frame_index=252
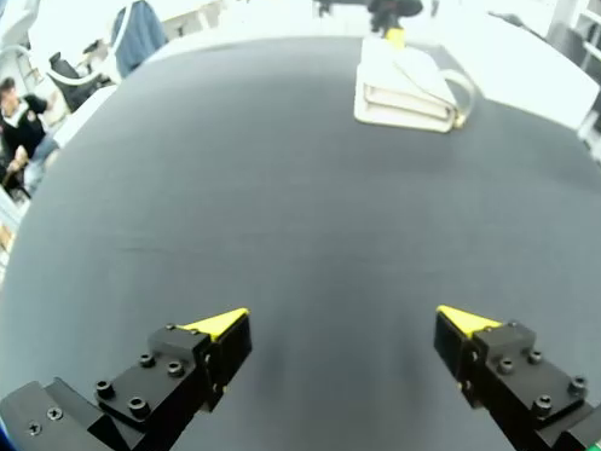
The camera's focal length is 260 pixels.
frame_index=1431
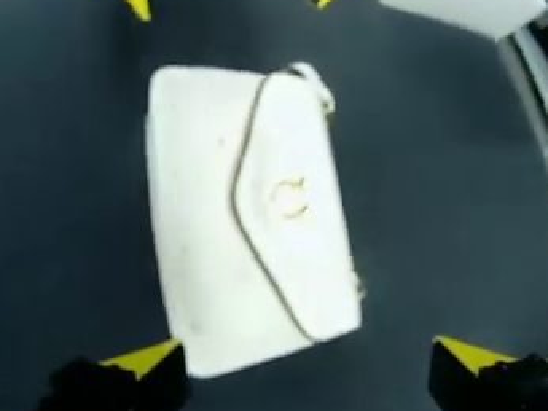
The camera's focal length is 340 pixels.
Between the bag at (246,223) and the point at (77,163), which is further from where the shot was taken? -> The farther one is the point at (77,163).
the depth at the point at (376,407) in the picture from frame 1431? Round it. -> Maybe 27 cm.
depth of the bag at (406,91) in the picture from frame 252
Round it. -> Depth: 27 cm.
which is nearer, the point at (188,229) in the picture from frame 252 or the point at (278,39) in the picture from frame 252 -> The point at (188,229) in the picture from frame 252 is closer.
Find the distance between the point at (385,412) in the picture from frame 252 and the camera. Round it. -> I'd estimate 15 cm.
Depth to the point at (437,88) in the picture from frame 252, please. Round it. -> Maybe 28 cm.
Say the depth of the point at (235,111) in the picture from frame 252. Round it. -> About 36 cm.
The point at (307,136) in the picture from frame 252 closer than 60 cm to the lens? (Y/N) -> Y.
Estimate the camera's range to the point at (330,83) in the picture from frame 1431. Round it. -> It's about 33 cm away.
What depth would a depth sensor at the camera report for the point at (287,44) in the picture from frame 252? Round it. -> Roughly 53 cm.
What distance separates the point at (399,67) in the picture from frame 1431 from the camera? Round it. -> I'd estimate 37 cm.
